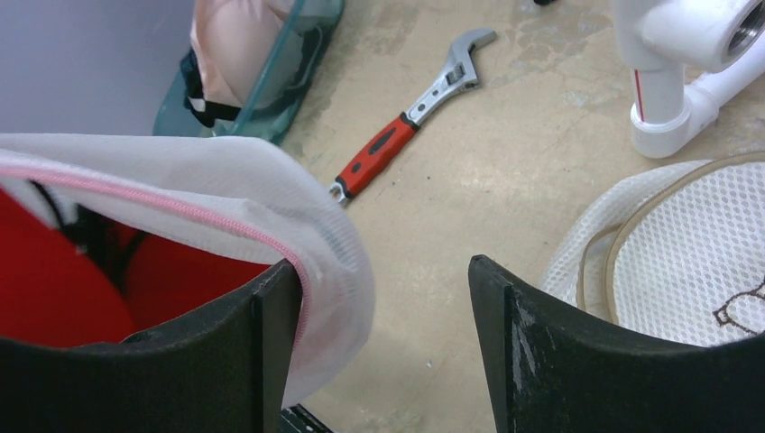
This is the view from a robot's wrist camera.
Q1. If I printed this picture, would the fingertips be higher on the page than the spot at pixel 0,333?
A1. Yes.

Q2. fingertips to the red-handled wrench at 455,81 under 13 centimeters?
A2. No

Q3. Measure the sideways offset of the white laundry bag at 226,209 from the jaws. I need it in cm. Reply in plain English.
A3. Seen from the wrist camera, the white laundry bag at 226,209 is offset from the fingertips by 5.3 centimeters to the left.

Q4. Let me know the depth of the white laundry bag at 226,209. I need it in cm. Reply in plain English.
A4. The distance from the camera to the white laundry bag at 226,209 comes out to 13.0 centimeters.

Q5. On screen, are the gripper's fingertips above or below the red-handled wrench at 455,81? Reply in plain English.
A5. The gripper's fingertips appear below the red-handled wrench at 455,81 in the image.

